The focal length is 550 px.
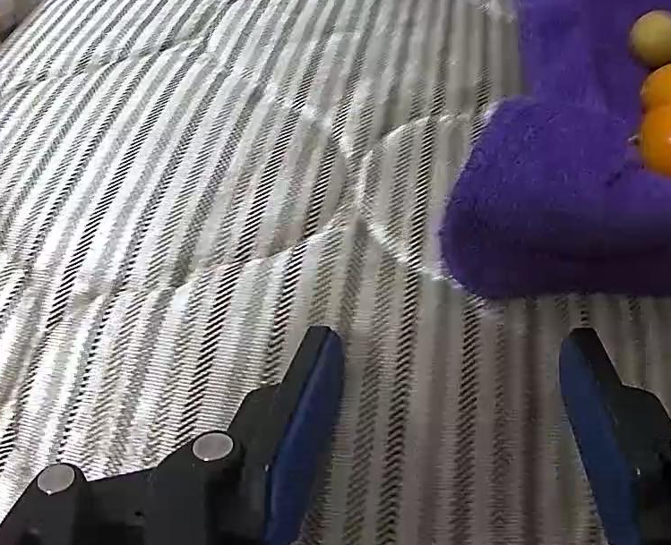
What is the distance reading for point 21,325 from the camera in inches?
5.31

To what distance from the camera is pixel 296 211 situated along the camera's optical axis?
156mm

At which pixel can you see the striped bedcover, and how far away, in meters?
(119, 153), 0.167 meters

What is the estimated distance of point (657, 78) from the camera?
0.521ft

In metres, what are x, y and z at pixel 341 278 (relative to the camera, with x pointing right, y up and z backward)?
(0.002, -0.002, -0.143)

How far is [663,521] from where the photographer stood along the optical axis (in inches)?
2.46

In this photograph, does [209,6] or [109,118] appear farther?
[209,6]

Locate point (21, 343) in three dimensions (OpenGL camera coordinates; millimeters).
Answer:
(-86, -21, -132)

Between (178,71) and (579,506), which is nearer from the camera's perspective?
(579,506)

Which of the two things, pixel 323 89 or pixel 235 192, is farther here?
pixel 323 89

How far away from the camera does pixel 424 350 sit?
0.133 metres

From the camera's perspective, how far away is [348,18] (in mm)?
208

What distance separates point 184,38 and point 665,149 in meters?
0.181

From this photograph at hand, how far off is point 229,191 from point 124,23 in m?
0.111

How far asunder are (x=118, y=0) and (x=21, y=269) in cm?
14.1

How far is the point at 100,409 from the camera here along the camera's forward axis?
12.3cm

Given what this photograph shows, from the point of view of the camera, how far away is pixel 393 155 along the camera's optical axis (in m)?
0.168

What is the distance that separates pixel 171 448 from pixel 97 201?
0.259ft
